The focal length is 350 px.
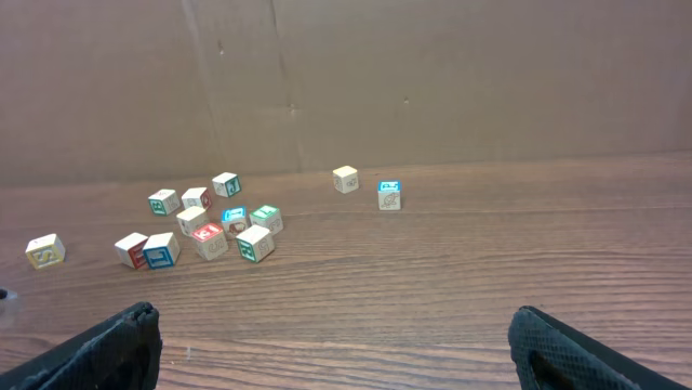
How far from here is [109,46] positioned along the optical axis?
594 mm

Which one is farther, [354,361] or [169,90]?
[169,90]

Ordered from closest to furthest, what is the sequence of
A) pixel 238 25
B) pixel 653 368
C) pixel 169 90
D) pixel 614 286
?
pixel 653 368
pixel 614 286
pixel 238 25
pixel 169 90

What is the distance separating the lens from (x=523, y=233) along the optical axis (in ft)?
1.336

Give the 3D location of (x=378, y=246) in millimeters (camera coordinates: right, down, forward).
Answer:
(43, 63, 418)

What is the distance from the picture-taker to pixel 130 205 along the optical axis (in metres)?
0.600

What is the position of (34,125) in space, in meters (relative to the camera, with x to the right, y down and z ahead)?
(-0.619, -0.137, 0.696)

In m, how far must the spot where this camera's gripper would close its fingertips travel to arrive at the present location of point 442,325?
0.240

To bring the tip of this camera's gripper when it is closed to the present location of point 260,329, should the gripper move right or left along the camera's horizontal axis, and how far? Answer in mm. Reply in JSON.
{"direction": "left", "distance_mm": 76}

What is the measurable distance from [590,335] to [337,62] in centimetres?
46.9

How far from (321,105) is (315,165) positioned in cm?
11.0

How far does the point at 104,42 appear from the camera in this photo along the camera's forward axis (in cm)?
59.3

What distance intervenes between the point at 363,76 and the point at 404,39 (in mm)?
81

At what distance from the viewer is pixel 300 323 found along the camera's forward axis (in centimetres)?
32.5

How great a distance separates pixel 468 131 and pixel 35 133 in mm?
840

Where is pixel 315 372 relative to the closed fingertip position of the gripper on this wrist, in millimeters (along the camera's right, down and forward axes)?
(-22, 107, 183)

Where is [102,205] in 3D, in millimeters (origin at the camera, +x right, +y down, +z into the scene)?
(-425, 21, 614)

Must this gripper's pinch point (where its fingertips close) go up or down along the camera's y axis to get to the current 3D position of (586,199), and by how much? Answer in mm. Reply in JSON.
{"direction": "up", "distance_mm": 27}

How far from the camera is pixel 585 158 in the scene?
0.559 meters

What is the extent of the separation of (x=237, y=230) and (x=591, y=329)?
0.389m

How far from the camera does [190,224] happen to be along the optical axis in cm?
47.4

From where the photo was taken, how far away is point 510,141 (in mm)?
573

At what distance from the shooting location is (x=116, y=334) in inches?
2.90

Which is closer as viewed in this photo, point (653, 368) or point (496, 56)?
point (653, 368)

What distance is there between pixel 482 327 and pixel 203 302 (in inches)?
10.69

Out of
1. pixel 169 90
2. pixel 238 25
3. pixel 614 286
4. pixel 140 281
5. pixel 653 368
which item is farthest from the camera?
pixel 169 90

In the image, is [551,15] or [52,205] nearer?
[551,15]
